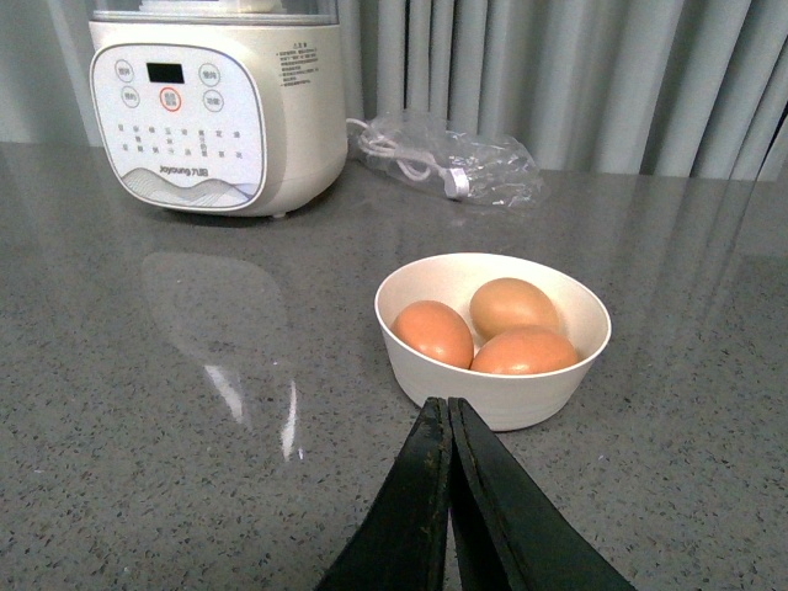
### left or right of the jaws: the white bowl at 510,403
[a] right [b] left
[a] right

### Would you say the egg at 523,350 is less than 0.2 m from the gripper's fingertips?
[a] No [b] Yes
[b] Yes

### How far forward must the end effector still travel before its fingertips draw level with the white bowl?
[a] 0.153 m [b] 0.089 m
[b] 0.089 m

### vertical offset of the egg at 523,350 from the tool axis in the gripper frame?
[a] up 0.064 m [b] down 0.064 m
[b] down 0.064 m

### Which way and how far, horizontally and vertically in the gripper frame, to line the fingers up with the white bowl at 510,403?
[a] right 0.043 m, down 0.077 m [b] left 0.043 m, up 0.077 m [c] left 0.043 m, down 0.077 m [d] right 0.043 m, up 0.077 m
[a] right 0.043 m, down 0.077 m

